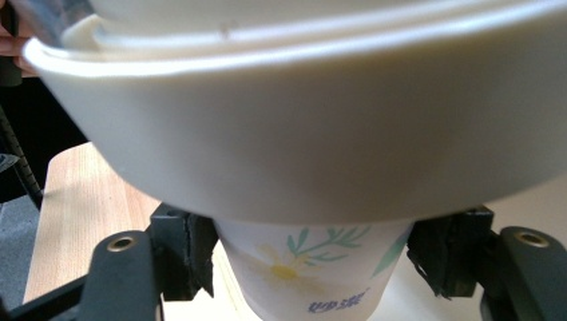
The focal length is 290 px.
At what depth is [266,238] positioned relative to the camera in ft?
0.21

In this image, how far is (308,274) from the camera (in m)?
0.07

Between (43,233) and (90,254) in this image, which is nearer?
(90,254)

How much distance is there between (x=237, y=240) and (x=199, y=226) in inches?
0.41

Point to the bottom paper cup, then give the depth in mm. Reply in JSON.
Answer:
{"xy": [310, 274], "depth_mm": 70}

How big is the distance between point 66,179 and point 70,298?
0.36 metres

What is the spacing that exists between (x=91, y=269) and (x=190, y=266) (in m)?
0.02

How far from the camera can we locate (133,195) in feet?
1.00

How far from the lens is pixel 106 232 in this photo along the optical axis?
10.50 inches

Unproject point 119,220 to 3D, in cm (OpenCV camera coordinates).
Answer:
(-15.6, 5.7, 27.7)

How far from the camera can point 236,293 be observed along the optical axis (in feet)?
0.67

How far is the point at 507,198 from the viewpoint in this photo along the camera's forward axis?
241 mm

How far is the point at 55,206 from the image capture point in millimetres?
306

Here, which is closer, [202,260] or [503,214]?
[202,260]

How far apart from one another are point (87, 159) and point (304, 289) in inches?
15.69

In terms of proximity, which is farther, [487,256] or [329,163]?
[487,256]

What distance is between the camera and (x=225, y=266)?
8.73 inches

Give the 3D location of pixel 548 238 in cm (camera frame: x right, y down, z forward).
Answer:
(5.8, 1.7, 6.3)
